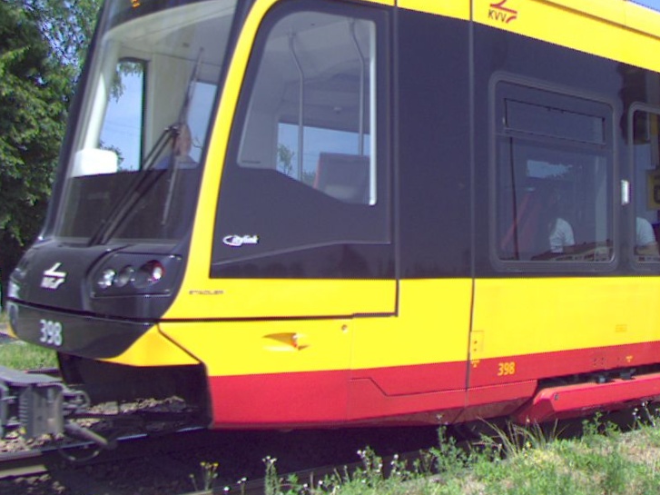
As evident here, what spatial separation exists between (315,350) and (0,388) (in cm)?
170

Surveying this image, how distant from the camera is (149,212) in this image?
4.72 meters

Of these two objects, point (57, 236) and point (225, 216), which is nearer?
point (225, 216)

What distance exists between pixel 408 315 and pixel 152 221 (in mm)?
1680

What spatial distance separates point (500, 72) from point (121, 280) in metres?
2.87

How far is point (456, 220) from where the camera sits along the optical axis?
5709 mm

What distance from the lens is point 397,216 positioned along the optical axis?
5431 mm

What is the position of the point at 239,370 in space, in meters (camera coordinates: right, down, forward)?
(-0.49, 0.64, 4.89)

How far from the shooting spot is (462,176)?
5699 mm

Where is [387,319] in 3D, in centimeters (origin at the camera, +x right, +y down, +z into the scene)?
(34, 41, 540)

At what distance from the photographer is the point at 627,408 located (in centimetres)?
795

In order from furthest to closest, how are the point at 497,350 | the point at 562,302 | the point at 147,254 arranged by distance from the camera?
the point at 562,302
the point at 497,350
the point at 147,254

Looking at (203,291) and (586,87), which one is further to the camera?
(586,87)

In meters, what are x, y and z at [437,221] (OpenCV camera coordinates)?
(0.65, -0.16, 5.53)

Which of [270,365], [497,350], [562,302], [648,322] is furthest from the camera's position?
[648,322]

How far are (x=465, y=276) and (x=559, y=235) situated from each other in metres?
1.23

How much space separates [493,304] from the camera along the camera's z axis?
5.91 meters

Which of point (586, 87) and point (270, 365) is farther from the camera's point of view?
point (586, 87)

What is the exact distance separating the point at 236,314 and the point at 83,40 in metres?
2.13

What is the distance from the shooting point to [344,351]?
17.2ft

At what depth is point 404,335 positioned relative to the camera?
548 centimetres

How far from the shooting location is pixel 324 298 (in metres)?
5.13

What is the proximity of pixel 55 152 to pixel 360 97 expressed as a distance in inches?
76.9
